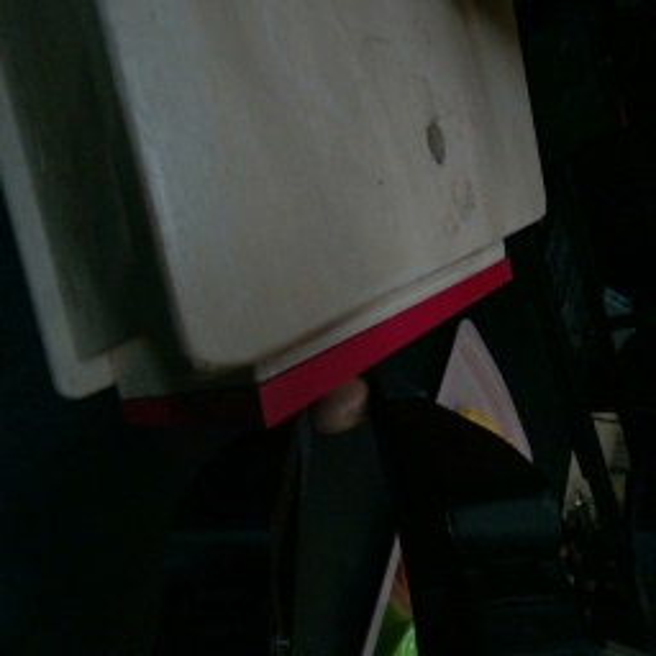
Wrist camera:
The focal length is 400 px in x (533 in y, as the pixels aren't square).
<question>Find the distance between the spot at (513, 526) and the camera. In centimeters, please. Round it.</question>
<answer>7</answer>
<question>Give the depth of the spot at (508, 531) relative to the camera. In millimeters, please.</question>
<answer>71</answer>
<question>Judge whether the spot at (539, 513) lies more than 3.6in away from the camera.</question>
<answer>no</answer>
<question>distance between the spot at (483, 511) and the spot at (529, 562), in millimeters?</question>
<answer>11</answer>
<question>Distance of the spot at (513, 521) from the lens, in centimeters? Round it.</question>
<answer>7</answer>
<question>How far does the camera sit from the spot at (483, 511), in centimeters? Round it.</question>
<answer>7</answer>
